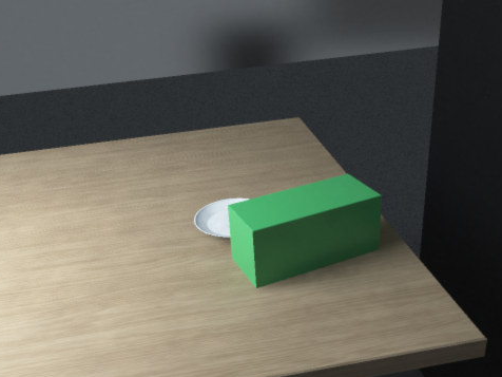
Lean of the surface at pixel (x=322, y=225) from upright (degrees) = 0
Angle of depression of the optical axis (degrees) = 26
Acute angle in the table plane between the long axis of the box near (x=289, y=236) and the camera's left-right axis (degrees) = 24
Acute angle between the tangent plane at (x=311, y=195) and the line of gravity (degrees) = 90
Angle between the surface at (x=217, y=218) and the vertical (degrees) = 88
